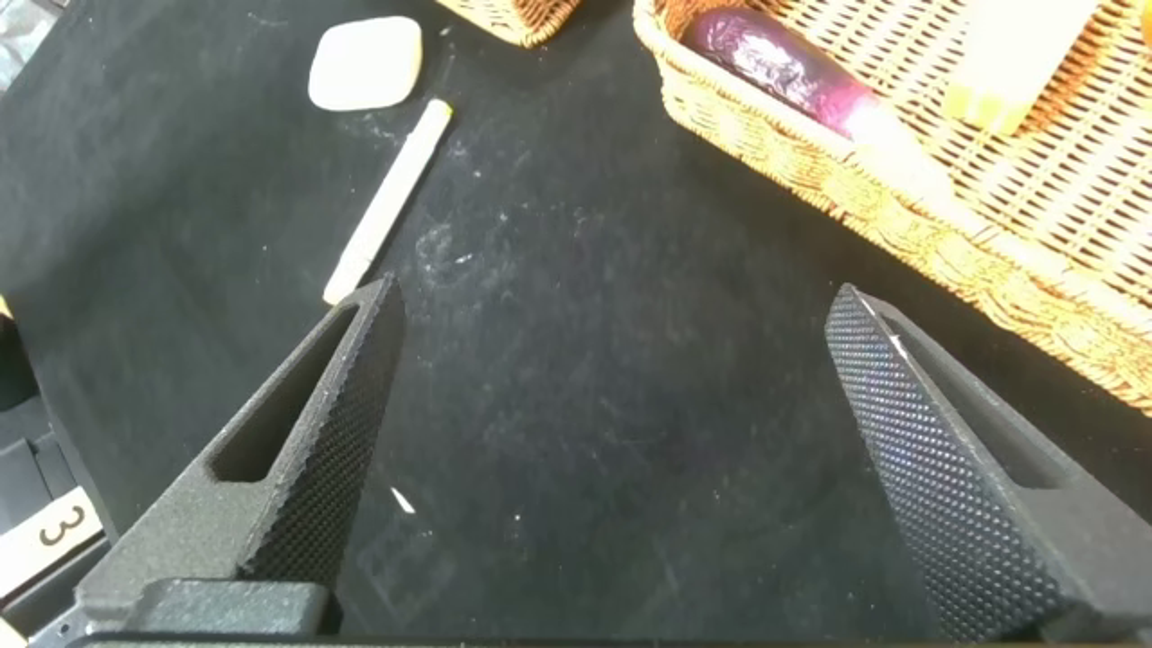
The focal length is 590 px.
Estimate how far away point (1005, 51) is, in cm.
24.4
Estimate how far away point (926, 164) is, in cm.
24.8
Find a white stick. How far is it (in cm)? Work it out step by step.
Location: (402, 179)
Endpoints: (332, 303), (444, 103)
Apparent size = sqrt((444 - 332)^2 + (303 - 103)^2) = 229 px
Physical size: about 15.5 cm
Distance = focal length * physical size / apparent size = 590 * 15.5 / 229 = 39.9 cm
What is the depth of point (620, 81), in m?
0.36
